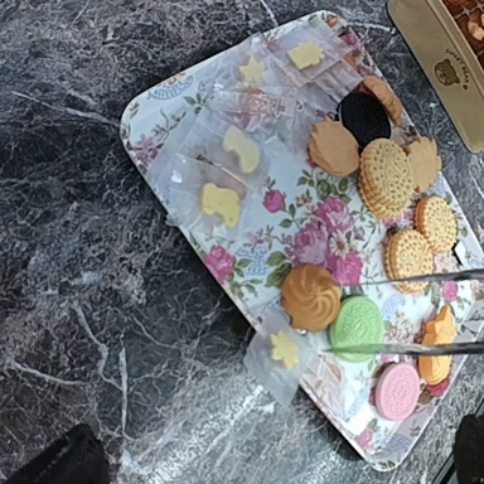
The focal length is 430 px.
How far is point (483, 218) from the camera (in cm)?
40.0
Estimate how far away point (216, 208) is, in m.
0.232
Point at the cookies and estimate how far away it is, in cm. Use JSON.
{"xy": [385, 178], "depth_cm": 29.1}
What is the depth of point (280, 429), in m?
0.244
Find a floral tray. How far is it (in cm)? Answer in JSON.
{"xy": [148, 129], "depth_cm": 22.3}
